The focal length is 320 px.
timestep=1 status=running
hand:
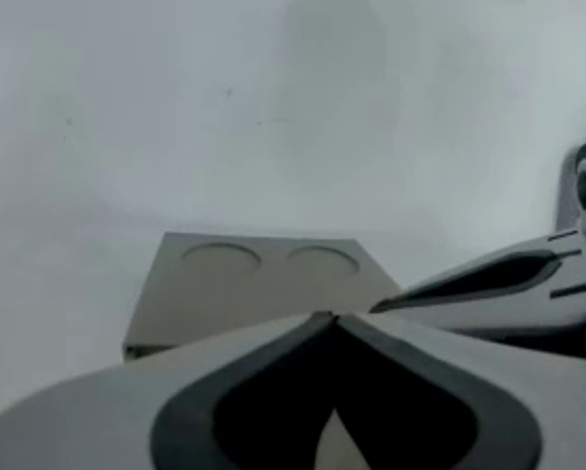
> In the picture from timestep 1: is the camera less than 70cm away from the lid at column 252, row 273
Yes.
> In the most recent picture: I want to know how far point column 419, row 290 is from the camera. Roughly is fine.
Roughly 16cm.
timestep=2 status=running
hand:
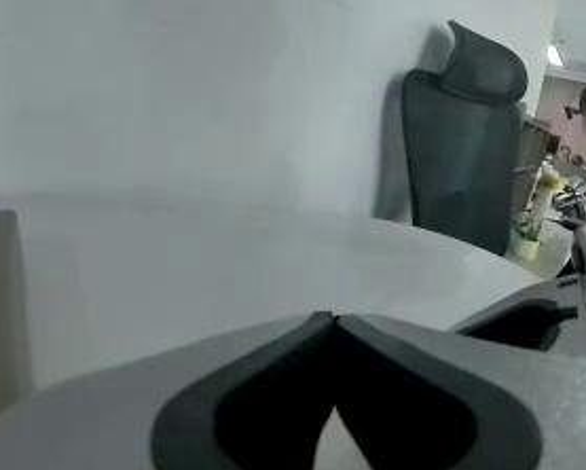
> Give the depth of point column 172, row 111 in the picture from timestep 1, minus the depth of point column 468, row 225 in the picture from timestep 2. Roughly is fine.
-37cm.
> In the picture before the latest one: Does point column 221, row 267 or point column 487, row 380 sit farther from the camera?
Point column 221, row 267.
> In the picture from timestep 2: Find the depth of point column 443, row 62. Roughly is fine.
Roughly 71cm.
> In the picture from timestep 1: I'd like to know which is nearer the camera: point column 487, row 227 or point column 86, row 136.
Point column 86, row 136.
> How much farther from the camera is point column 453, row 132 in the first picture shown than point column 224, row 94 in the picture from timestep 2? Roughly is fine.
13cm.
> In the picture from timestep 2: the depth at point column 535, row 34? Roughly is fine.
Roughly 120cm.
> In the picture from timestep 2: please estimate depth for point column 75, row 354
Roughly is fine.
Roughly 18cm.
